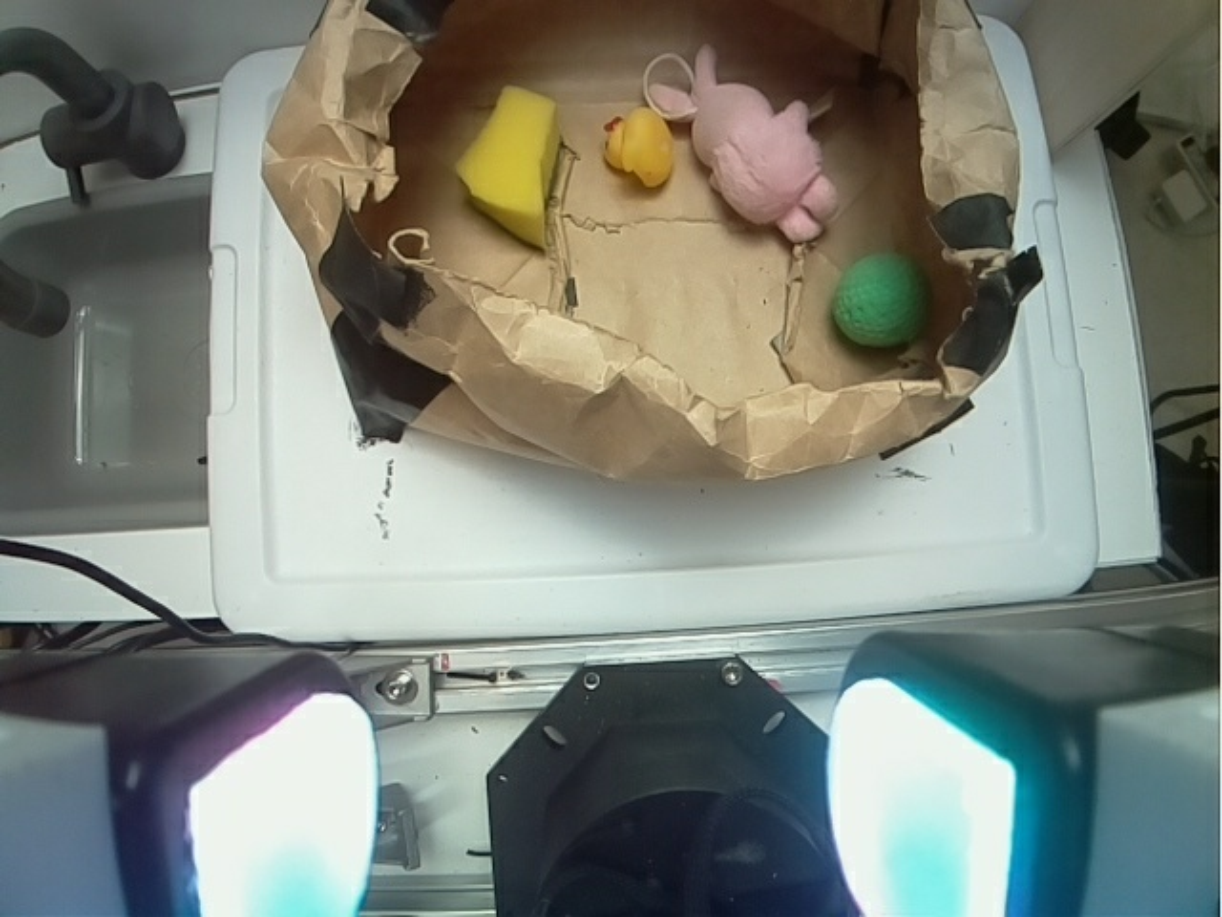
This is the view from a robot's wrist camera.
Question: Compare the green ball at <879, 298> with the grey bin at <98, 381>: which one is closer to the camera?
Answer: The green ball, it seems.

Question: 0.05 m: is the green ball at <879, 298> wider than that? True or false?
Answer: False

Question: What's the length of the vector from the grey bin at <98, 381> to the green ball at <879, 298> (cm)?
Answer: Roughly 38.0 cm.

